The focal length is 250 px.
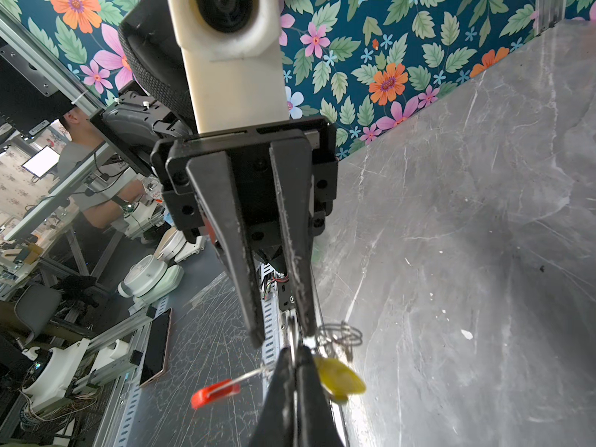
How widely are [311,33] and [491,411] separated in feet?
2.293

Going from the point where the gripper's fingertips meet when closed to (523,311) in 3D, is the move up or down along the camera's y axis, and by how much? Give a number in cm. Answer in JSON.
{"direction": "down", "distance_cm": 5.3}

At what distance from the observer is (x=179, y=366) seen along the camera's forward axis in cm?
55.7

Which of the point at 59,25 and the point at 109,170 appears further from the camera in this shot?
the point at 109,170

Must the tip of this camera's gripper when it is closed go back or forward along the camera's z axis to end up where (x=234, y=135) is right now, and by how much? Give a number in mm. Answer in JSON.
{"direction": "forward", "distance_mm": 32}

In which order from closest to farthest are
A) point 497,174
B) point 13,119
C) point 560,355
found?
1. point 560,355
2. point 497,174
3. point 13,119

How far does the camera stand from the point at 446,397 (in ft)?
0.999

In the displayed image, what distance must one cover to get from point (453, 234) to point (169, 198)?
42.4cm

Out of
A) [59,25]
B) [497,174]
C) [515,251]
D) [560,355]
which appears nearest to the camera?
[560,355]

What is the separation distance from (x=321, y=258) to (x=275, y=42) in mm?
447

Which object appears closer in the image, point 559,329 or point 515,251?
point 559,329

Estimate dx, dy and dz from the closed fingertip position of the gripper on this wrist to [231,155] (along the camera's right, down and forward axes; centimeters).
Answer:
(-3.0, -7.9, 2.5)

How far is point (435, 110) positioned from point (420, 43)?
0.164 m

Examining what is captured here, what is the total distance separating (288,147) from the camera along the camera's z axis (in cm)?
11.9

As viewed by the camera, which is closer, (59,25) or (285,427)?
(285,427)

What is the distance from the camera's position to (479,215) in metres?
0.408

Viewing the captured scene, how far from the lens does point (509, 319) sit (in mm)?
314

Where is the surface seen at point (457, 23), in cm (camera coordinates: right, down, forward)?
(38.5, -45.6, 59.9)

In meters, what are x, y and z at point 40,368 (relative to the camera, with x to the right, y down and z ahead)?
(-0.724, 0.380, 0.707)

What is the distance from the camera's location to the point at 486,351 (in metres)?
0.309

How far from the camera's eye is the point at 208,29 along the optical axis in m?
0.091

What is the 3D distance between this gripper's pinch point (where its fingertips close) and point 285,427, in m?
0.034

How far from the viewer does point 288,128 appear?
0.138 metres

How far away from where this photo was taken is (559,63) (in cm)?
49.9

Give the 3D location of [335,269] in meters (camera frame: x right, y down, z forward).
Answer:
(0.075, 0.083, 0.497)

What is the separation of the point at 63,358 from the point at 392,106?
3.864 ft

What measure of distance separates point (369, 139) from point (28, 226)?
95.6 cm
